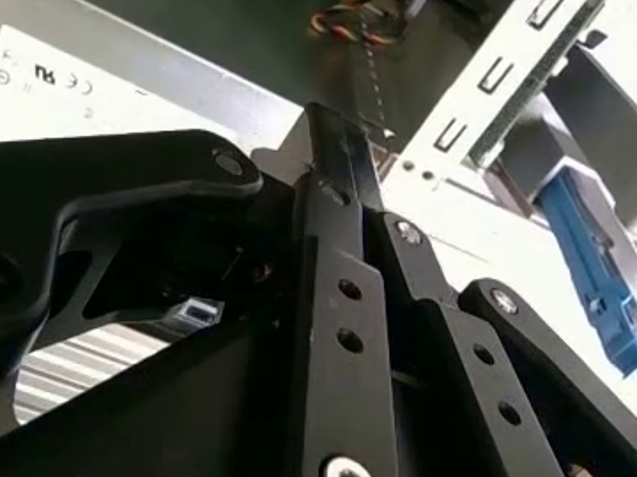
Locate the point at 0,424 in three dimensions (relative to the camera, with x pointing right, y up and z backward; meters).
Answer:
(-0.031, -0.018, -0.069)

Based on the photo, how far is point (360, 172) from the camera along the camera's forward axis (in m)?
0.139

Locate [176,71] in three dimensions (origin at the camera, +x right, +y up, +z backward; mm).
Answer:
(-43, 51, -208)

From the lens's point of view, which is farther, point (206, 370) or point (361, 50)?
point (361, 50)

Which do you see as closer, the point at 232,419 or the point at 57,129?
the point at 232,419

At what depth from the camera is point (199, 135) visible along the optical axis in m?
0.113

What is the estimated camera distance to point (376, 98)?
0.828 ft

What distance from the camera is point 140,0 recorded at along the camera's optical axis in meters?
0.214

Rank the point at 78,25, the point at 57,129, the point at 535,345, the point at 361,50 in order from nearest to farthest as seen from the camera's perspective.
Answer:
1. the point at 535,345
2. the point at 78,25
3. the point at 57,129
4. the point at 361,50

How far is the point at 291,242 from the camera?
0.104m

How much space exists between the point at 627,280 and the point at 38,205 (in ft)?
0.951

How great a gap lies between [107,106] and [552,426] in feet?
0.538

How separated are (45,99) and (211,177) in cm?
13.4

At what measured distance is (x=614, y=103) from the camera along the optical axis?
12.33 inches

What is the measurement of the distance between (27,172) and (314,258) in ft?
0.127

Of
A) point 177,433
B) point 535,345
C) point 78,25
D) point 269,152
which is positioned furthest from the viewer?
point 78,25

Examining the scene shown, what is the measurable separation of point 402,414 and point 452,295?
0.101 ft

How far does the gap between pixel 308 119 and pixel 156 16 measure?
0.088 meters

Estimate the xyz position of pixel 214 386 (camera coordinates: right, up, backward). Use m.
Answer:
(-0.011, -0.016, -0.078)

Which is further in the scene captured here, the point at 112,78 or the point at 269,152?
the point at 112,78

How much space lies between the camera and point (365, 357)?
0.082 m

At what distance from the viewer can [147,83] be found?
0.690 feet

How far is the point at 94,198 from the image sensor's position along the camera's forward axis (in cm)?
8.8
